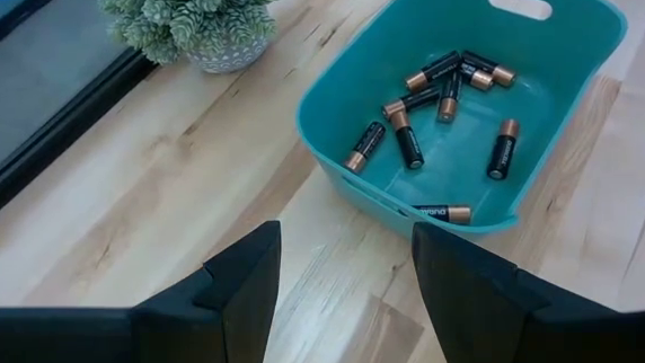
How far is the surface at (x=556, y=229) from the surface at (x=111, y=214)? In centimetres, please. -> 35.1
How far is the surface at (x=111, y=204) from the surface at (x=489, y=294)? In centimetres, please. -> 33.0
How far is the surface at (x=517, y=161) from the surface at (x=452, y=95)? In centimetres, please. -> 7.4
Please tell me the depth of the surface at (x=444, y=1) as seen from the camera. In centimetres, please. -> 30.2
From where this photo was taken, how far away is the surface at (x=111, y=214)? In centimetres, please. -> 31.1
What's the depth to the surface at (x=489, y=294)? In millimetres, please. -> 68
